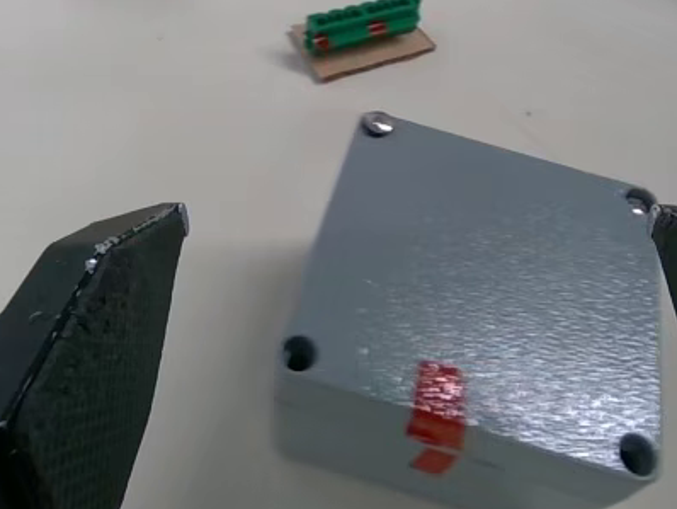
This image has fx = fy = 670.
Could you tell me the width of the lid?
About 7.5 cm.
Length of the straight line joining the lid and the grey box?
About 3.5 cm.
